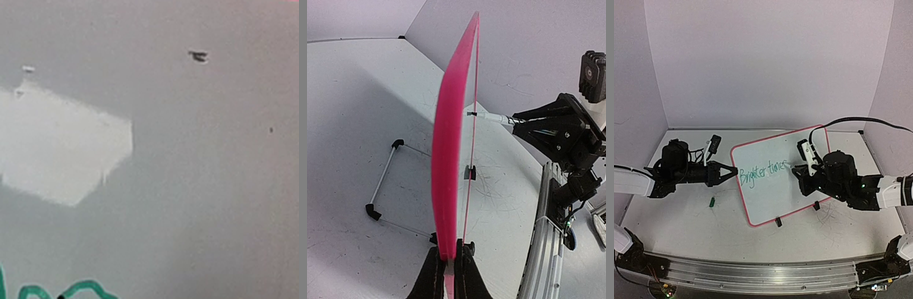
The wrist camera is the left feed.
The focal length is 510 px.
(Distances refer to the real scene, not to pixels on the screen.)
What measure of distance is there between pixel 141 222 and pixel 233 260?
1.01 inches

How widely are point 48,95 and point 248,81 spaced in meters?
0.05

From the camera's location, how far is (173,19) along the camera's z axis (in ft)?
0.40

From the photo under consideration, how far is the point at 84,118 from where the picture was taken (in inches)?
4.90

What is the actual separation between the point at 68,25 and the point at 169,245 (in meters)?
0.06

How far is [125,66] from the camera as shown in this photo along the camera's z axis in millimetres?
123

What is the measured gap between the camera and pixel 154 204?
0.411 ft

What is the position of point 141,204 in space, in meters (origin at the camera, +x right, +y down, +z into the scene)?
(-0.002, 0.014, 0.126)

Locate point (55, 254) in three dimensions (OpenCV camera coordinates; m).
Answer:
(-0.025, 0.027, 0.128)

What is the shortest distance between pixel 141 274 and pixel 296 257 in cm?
4.1

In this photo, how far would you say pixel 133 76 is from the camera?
123 mm

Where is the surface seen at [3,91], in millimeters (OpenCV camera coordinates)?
(-37, -15, 125)

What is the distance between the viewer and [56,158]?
4.95 inches

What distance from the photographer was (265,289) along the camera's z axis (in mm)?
126

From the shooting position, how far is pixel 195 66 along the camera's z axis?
12.2 cm

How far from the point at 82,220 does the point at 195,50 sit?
0.05 m

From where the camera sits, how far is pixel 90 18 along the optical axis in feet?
0.40
